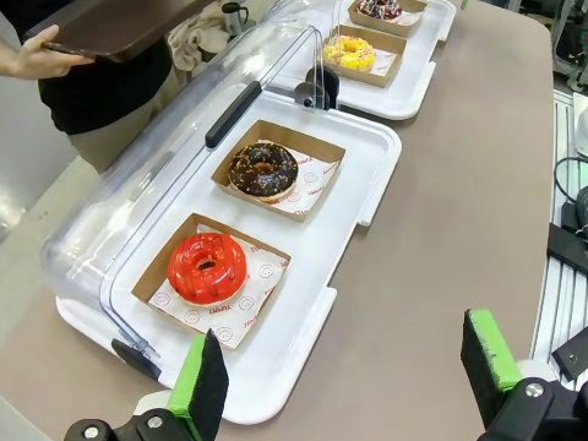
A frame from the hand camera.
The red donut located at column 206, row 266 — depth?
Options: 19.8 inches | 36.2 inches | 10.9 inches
19.8 inches
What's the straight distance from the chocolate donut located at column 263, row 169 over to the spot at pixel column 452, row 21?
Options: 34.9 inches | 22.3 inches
22.3 inches
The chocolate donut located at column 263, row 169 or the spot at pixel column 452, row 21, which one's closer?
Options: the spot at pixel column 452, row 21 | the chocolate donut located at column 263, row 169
the chocolate donut located at column 263, row 169
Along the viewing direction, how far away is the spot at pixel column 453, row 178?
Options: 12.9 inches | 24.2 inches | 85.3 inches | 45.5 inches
24.2 inches
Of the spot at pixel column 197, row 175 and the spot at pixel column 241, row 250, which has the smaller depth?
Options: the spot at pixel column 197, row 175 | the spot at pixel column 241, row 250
the spot at pixel column 241, row 250
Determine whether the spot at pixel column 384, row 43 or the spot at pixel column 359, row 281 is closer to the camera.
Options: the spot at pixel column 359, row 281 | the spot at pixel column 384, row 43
the spot at pixel column 359, row 281
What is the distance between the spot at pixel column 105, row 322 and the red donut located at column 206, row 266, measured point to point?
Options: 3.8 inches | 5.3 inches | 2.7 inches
5.3 inches
